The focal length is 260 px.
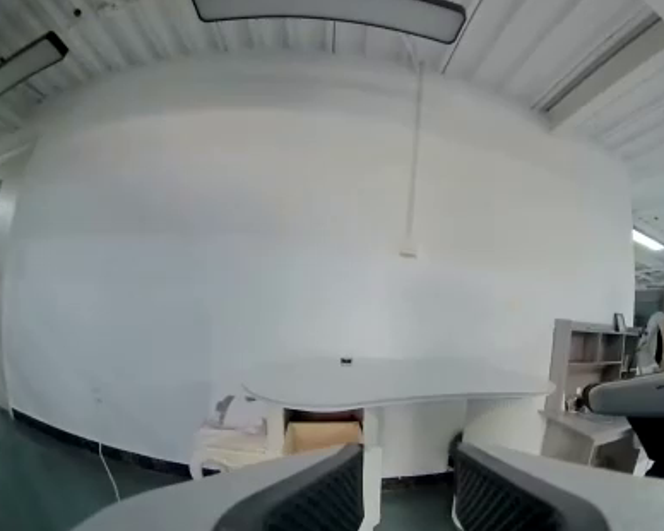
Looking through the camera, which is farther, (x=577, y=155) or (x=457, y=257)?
(x=577, y=155)

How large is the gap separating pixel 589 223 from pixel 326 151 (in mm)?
1866

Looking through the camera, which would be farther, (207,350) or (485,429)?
(207,350)

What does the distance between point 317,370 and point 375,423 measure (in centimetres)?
30.6

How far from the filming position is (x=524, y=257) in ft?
4.172

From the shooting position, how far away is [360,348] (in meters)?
1.221

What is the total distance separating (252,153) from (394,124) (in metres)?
0.788

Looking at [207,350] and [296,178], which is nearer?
[207,350]

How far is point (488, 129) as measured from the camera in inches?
56.44

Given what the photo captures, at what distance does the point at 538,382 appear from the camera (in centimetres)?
73.4

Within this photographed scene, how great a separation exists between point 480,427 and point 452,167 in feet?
4.527

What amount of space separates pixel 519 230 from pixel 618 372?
130.6 centimetres

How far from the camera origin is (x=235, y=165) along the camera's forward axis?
1412mm

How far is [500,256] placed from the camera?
4.191 ft

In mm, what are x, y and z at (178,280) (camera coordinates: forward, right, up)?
(1319, -782, -48)

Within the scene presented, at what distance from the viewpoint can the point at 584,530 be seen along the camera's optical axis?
0.020 meters

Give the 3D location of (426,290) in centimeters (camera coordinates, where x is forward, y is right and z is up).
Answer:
(125.8, 47.9, -11.8)

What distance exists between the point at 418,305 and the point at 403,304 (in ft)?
0.270

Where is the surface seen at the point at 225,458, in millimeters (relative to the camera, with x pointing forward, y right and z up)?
(906, -497, -754)

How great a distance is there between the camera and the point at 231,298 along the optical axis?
50.89 inches

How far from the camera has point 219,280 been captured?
131.0 cm
